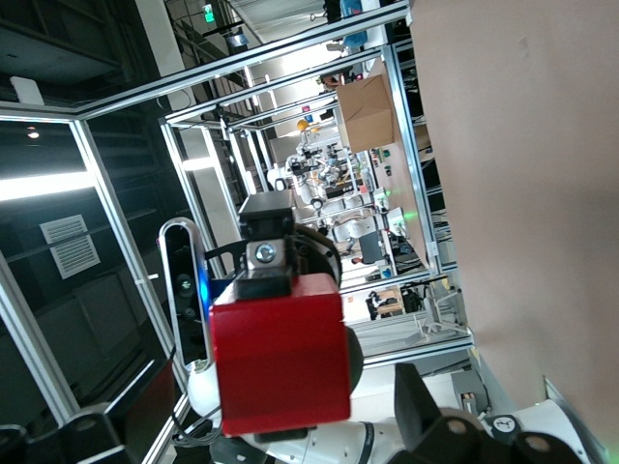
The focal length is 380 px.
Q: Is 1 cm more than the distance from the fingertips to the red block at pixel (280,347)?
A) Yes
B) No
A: B)
